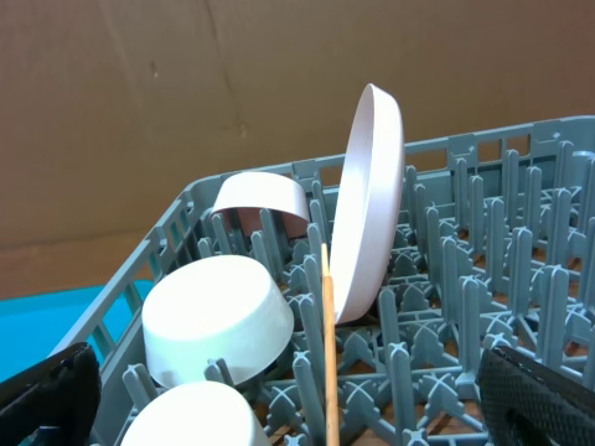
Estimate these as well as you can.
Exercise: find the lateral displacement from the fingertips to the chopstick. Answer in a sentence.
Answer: The horizontal offset in the image from the tool tip to the chopstick is 28 mm to the right.
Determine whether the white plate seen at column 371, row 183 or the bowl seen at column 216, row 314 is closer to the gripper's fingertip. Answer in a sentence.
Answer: Comparing distances from the fingertips to the white plate seen at column 371, row 183 and to the bowl seen at column 216, row 314, the shorter one belongs to the white plate.
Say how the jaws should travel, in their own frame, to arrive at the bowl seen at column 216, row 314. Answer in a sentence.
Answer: Using the gripper's own axes, the move from the fingertips to the bowl seen at column 216, row 314 is 51 mm to the left, 101 mm down and 152 mm forward.
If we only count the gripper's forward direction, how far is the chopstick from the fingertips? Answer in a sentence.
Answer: The fingertips would draw level with the chopstick after a forward move of 150 mm.
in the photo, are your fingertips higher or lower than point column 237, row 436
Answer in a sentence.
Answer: In the photo, the fingertips appear higher than point column 237, row 436.
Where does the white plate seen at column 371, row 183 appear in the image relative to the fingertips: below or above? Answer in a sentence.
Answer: The white plate seen at column 371, row 183 appears above the fingertips in the image.
